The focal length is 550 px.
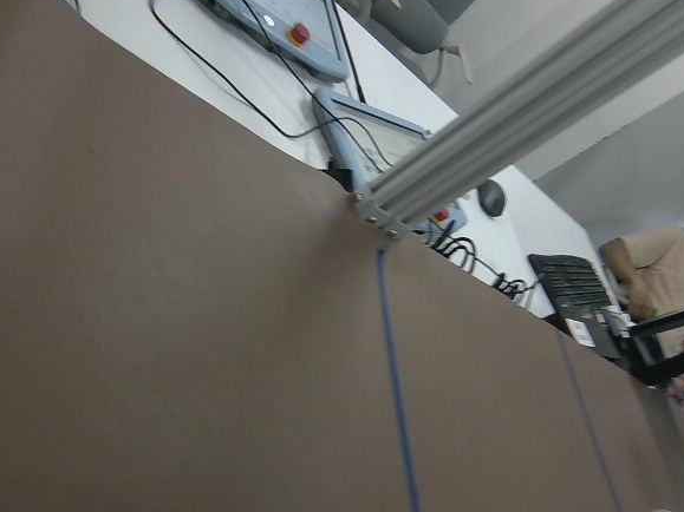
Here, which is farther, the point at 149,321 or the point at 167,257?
the point at 167,257

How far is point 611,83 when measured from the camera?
1.432 feet

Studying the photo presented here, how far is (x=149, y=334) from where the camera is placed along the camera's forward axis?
1.053 feet

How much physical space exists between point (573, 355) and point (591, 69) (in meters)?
0.514

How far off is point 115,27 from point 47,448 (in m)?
0.495

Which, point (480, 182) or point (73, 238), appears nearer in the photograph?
point (73, 238)

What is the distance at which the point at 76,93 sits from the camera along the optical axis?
0.369 metres

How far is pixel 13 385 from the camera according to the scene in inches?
10.06

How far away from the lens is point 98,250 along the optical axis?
1.064 feet

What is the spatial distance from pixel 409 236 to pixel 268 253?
0.227 meters

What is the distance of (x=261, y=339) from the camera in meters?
0.383

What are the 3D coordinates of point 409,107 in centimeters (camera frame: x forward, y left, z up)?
(113.2, -13.8, 30.3)

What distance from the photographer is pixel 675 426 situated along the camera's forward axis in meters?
1.013

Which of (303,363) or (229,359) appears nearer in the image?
(229,359)

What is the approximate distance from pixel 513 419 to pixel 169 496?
41.5cm

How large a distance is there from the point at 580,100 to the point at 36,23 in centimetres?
40.8

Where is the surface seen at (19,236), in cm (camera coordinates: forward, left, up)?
(29.3, 17.2, 1.0)

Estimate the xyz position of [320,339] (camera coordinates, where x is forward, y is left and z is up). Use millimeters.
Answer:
(428, 17, -65)

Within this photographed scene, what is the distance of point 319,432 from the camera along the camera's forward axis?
37.9 centimetres

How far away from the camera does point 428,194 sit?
53.1 cm

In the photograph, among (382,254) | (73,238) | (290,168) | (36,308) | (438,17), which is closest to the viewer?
(36,308)

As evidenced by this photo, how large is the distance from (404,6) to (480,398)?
2020 millimetres

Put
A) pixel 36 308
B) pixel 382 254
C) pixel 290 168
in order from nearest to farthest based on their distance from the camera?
pixel 36 308 < pixel 290 168 < pixel 382 254
